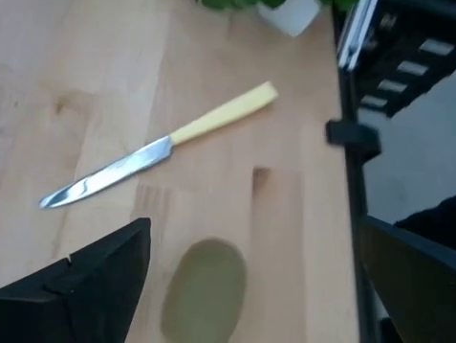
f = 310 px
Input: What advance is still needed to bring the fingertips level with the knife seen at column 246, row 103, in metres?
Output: ~0.190 metres
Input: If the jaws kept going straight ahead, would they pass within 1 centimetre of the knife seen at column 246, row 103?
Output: no
